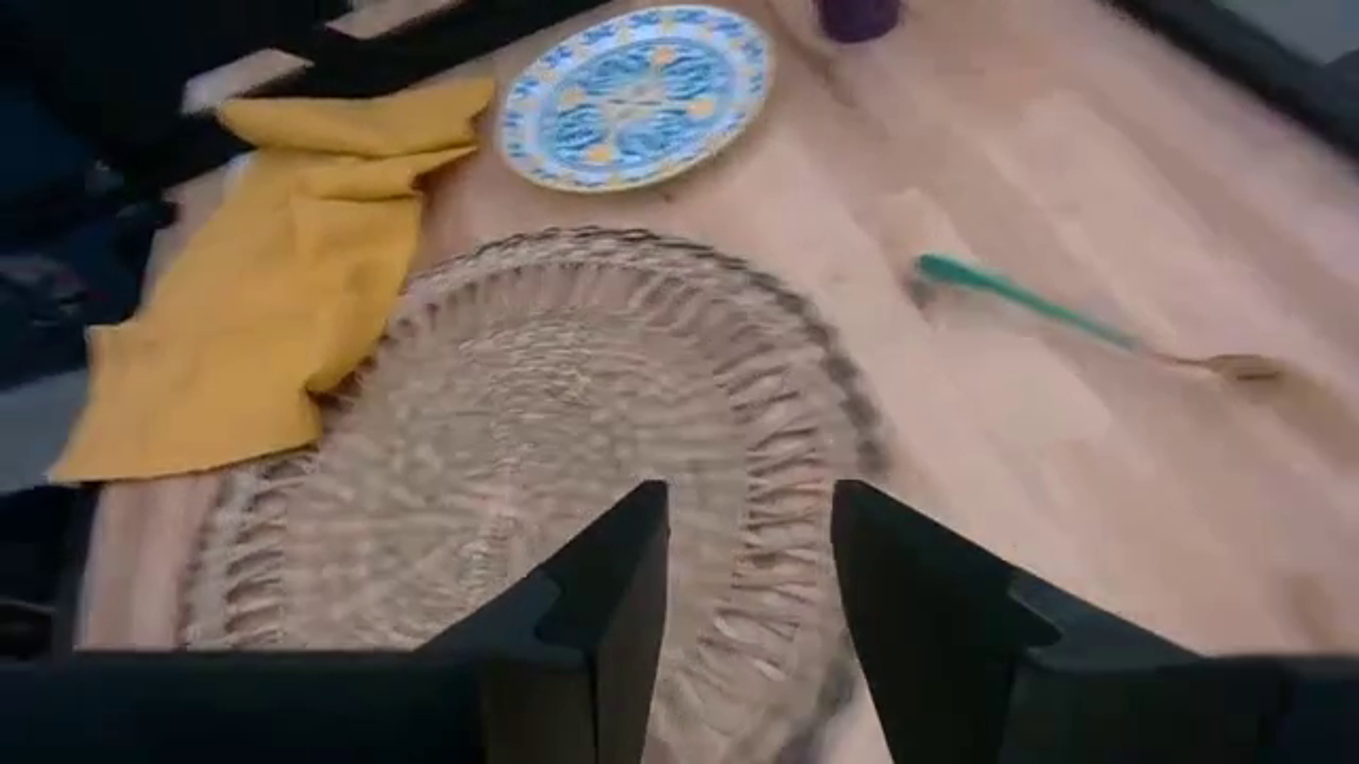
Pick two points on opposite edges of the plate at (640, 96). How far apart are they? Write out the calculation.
Actual size ≈ 20.6 cm
Edges: (510, 162), (762, 36)
Size in pixels = √((762 − 510)² + (162 − 36)²) = 282 px
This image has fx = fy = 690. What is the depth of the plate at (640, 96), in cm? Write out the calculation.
Depth = focal length × actual size / size in pixels = 690 × 20.6 / 282 = 50.4 cm
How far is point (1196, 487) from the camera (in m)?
0.286
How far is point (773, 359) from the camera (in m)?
0.367
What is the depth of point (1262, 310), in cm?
32.0
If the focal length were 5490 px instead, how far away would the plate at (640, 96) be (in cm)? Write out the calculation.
Depth = focal length × actual size / size in pixels = 5490 × 20.6 / 282 = 401.0 cm
